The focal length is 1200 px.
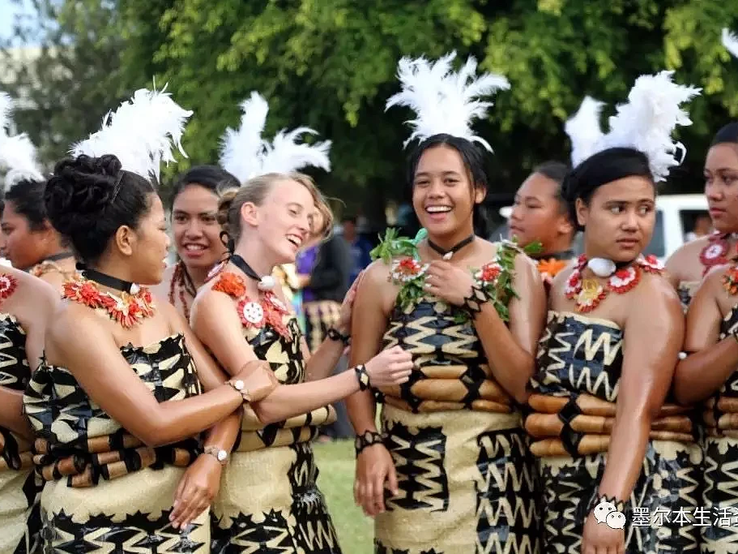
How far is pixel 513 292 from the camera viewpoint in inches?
176

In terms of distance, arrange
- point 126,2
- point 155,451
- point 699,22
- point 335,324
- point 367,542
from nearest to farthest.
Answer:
point 155,451 → point 335,324 → point 367,542 → point 699,22 → point 126,2

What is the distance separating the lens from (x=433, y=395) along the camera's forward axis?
4.37 meters

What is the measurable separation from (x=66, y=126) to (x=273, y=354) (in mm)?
21013

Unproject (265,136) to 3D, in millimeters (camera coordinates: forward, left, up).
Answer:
(14589, 1259, 1701)

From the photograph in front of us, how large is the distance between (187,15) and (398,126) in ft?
9.91

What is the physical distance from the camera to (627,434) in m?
4.01

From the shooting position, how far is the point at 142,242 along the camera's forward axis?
4.00m

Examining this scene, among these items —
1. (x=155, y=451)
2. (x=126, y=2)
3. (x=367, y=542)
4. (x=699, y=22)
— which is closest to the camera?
(x=155, y=451)

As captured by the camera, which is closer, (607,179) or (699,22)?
(607,179)

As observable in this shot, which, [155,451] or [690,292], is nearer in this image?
[155,451]

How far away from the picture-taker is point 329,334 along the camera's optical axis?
15.7 ft

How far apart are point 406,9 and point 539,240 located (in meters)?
8.17

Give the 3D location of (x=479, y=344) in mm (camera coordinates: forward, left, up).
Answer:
(4393, -407, -246)

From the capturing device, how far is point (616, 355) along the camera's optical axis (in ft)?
13.6

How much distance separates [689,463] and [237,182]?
87.9 inches

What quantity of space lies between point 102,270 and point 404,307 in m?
1.15

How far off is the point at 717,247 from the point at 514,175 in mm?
12481

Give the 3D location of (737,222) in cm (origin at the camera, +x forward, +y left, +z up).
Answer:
(520, -161, 24)

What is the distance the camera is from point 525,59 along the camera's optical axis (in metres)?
13.3

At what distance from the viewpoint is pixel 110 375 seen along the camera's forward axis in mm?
3758

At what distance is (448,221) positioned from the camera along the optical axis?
4.51 m

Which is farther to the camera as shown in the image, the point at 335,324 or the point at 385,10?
the point at 385,10
